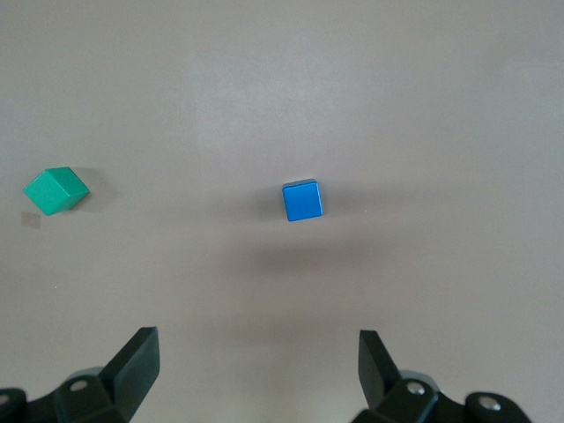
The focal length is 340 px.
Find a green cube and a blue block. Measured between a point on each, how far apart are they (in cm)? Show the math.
Green cube: at (57, 189), depth ≈ 47.3 cm
Blue block: at (302, 197), depth ≈ 47.5 cm
Difference in the image plane ≈ 34.3 cm
Depth difference = 47.5 - 47.3 = 0.2 cm
Straight-line distance = sqrt(difference in the image plane^2 + depth difference^2) = sqrt(34.3^2 + 0.2^2) = 34.3 cm
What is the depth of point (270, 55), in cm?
48.3
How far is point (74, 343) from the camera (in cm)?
57.8
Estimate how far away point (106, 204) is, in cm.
52.9
